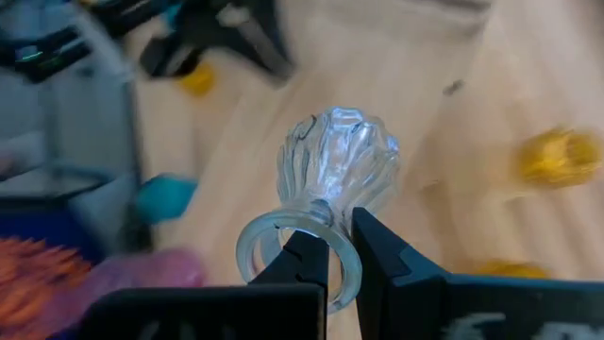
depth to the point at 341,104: 305 millimetres.
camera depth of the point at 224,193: 339 millimetres.
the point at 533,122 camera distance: 375 millimetres.
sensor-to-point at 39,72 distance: 692 millimetres.
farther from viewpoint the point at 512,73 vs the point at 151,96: The point at 151,96.
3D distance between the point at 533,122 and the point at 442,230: 174 millimetres.
